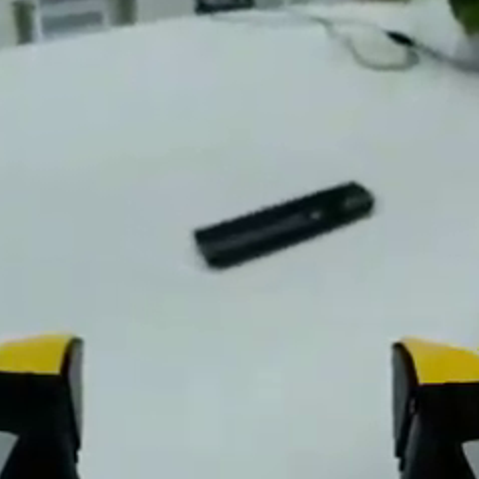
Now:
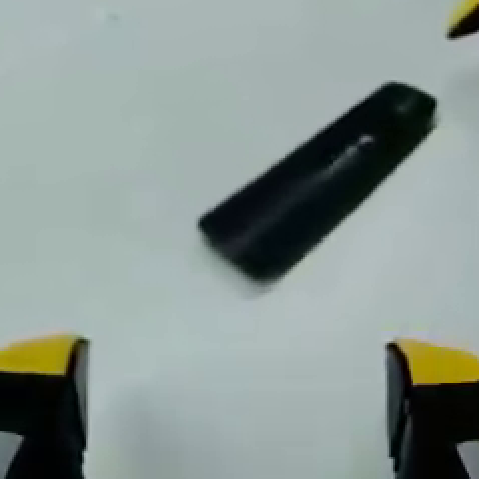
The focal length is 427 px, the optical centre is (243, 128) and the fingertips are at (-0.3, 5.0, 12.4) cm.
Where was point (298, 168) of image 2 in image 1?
[269, 216]
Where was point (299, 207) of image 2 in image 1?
[256, 243]
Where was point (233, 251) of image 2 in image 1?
[206, 251]
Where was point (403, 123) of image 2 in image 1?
[343, 213]
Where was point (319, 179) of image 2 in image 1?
[273, 228]
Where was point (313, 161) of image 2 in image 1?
[278, 215]
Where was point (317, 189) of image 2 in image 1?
[270, 235]
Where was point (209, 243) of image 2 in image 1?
[197, 249]
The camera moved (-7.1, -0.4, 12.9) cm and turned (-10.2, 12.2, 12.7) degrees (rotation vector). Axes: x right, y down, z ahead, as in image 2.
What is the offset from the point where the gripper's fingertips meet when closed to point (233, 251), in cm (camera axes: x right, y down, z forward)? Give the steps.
Same point in image 1: (206, 251)
Lens distortion: small
Without the rotation = (206, 251) rotated by (10.2, -12.2, -12.7) degrees = (135, 190)
Shift in x = 135 - 233 = -98 px
Pixels from centre = 135 - 243 = -108 px
Depth = (focal length * move right - pixels from centre * move ahead) / shift = (427 * (-7.1) - (-108) * 12.9) / (-98) = (-3031.7 - (-1393.2)) / (-98) = -1638.5 / (-98) = 16.7 cm
Right of the camera: about -0.4 cm
Down from the camera: about 5.0 cm
From the fingertips = (right, down, depth) - fingertips = (-0.4, 5.0, 16.7) - (-0.3, 5.0, 12.4) = (-0.1, 0.0, 4.3) cm
Between the fingers? no
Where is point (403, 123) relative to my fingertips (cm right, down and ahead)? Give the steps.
Same point in image 1: (343, 213)
Lens distortion: small
Without the rotation = (343, 213) rotated by (10.2, -12.2, -12.7) degrees = (257, 122)
Shift in x = 257 - 403 = -146 px
Pixels from centre = 257 - 243 = 14 px
Depth = (focal length * move right - pixels from centre * move ahead) / shift = (427 * (-7.1) - 14 * 12.9) / (-146) = (-3031.7 - 180.6) / (-146) = -3212.3 / (-146) = 22.0 cm
Right of the camera: about 8.7 cm
Down from the camera: about -0.3 cm
From the fingertips = (right, down, depth) - fingertips = (8.7, -0.3, 22.0) - (-0.3, 5.0, 12.4) = (9.0, -5.3, 9.6) cm
Between the fingers? no
